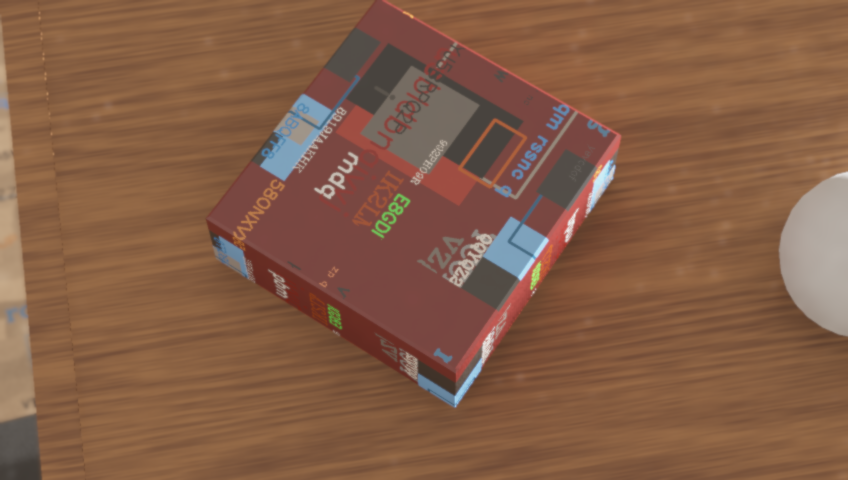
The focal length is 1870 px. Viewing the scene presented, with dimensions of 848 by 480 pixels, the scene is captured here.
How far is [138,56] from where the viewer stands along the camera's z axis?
1.726ft

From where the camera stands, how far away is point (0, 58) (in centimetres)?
208.3

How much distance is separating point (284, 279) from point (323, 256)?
14 mm

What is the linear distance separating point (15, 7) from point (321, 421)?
153mm

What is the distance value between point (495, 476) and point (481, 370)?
0.095 ft

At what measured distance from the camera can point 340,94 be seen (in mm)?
490

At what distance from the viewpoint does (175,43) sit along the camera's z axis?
528mm

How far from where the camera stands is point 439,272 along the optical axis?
0.469 m

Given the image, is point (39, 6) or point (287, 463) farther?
point (39, 6)

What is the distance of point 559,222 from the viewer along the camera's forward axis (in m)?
0.475

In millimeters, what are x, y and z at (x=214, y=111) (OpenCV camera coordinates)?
(-58, -36, 519)

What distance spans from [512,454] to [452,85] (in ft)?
0.320

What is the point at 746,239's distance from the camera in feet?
1.650

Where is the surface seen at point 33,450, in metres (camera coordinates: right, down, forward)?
(-0.204, 0.110, 0.975)

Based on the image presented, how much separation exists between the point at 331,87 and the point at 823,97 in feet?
0.455

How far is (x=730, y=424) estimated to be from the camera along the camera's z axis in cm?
48.2

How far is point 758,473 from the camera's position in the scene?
476 mm

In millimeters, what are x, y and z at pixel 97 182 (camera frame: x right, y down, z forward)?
(-89, -16, 510)

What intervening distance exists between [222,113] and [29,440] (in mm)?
502

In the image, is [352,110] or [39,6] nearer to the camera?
[352,110]
